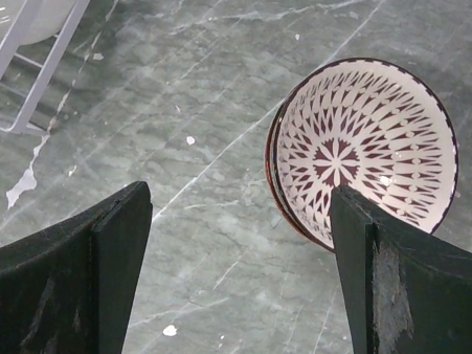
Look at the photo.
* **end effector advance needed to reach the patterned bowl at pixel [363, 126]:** 100 millimetres
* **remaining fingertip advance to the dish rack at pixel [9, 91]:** 181 millimetres
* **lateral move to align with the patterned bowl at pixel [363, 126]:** 74 millimetres to the right
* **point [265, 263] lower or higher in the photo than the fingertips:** lower
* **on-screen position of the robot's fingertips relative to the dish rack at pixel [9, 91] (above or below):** below
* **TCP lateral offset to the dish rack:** 216 millimetres to the left
